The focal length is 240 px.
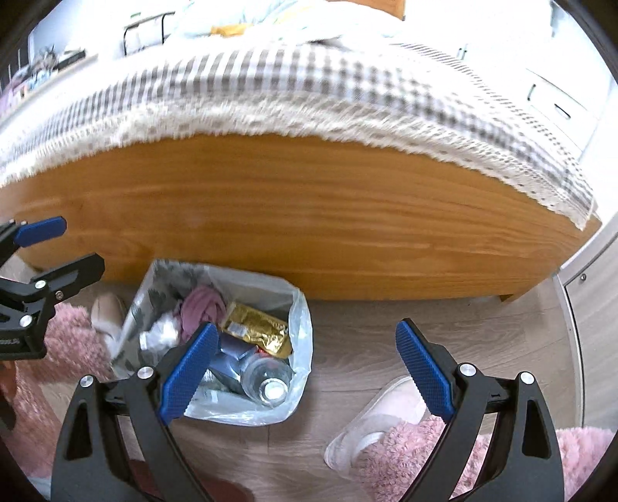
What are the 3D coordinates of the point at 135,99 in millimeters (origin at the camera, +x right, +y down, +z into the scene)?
(-156, -142, 136)

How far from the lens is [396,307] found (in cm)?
52.4

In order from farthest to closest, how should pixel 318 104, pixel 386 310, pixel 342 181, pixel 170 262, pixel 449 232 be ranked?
pixel 386 310, pixel 170 262, pixel 449 232, pixel 342 181, pixel 318 104

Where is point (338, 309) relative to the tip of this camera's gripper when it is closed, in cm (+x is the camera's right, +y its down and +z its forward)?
(6.8, 8.0, 38.2)

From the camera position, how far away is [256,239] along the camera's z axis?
0.29 m

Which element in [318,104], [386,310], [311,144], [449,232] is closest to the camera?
[318,104]

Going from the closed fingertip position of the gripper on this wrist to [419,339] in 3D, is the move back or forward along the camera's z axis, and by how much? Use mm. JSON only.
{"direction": "back", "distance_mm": 42}

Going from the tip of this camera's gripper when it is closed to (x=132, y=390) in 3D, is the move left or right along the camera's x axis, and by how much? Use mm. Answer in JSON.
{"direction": "left", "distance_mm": 57}

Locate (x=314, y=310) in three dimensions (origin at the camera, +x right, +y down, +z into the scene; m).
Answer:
(0.016, 0.117, 0.504)

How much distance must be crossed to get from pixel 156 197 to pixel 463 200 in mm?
343

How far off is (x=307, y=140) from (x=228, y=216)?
0.13 m

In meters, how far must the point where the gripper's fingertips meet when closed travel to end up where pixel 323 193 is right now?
0.14

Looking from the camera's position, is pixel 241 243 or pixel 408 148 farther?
pixel 241 243

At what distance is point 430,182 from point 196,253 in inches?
12.14

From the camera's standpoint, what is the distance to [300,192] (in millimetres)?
224

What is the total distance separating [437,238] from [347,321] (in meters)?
0.28

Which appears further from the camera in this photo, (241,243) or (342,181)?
(241,243)

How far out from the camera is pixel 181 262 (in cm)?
33.0

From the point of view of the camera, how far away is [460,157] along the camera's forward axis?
0.17 meters

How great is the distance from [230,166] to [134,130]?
0.10 meters

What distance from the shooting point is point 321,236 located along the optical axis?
28.4 cm

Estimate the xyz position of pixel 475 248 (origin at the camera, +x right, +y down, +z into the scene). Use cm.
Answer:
(25.8, -1.2, 29.9)

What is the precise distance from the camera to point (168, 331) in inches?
12.10

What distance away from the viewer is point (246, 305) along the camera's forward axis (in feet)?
1.22

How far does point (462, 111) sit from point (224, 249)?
321 mm

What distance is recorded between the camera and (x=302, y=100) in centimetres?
15.2
